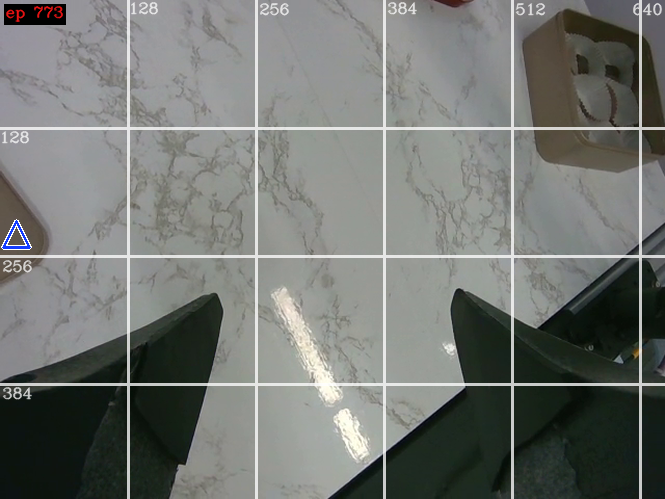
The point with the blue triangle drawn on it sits 10.8 inches from the gripper's fingertips.
